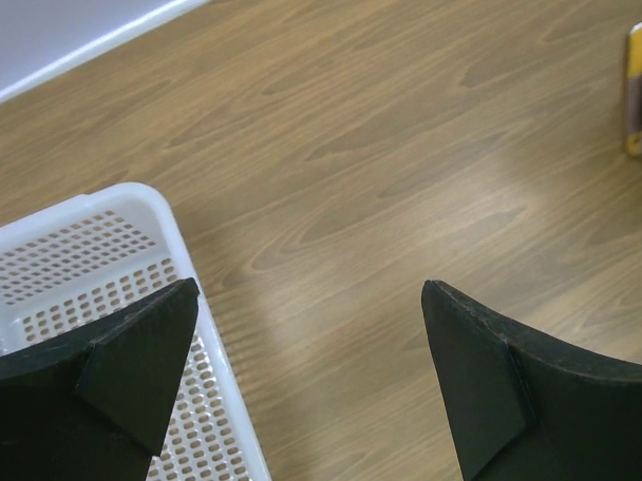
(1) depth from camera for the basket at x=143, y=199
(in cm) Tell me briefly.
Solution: The distance between the lens and the basket at x=143, y=199 is 33.9 centimetres.
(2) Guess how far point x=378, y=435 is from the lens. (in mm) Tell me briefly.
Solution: Point x=378, y=435 has a depth from the camera of 394 millimetres.
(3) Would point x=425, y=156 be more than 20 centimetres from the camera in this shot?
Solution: yes
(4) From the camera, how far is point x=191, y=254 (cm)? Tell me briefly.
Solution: Looking through the camera, point x=191, y=254 is about 43.6 centimetres away.
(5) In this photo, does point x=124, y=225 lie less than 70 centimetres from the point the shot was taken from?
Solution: yes
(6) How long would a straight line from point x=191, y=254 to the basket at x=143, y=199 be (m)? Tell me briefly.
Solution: The 3D distance between point x=191, y=254 and the basket at x=143, y=199 comes to 0.109 metres.
